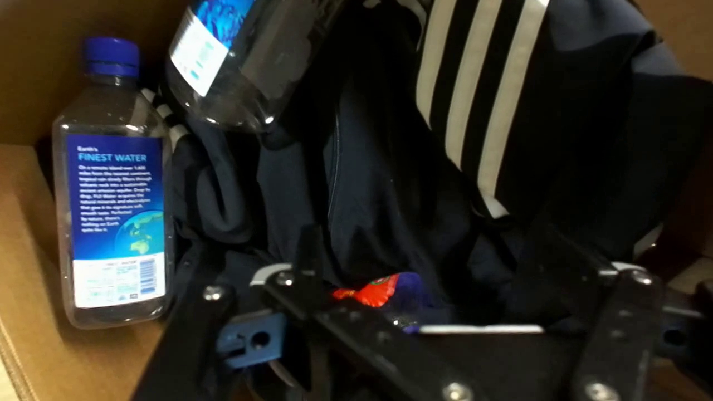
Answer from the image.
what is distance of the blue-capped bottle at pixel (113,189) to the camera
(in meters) 0.238 meters
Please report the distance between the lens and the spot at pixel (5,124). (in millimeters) 281 millimeters
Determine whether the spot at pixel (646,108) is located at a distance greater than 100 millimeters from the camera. yep
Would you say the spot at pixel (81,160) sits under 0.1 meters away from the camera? nope
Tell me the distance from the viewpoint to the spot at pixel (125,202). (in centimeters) 24.3 centimeters
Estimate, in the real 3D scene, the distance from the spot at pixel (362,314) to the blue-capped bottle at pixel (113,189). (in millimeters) 207 millimeters
